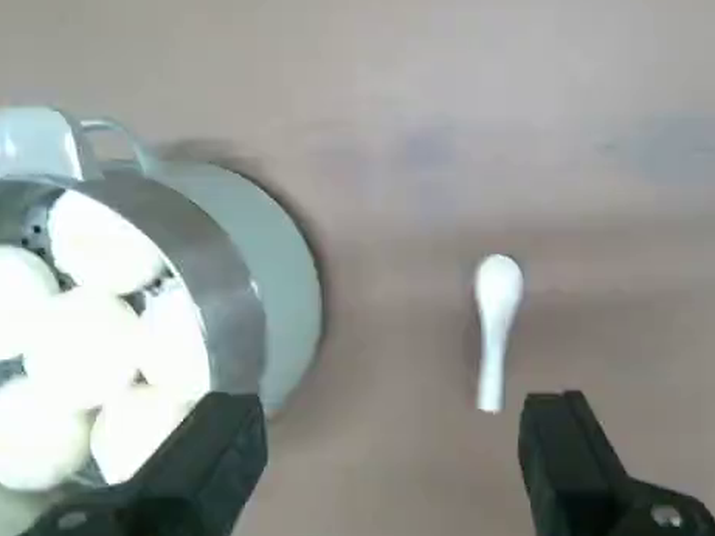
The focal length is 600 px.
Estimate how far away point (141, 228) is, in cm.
34.2
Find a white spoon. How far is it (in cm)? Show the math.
Pixel: (498, 273)
Edge pixels: (499, 256), (499, 409)
Span in the image = 409 - 256 = 153 px
Actual span ≈ 13.2 cm
Distance = focal length × actual span / span in the image = 600 × 13.2 / 153 = 51.8 cm
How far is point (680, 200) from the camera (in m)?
0.49
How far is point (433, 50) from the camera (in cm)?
50.5
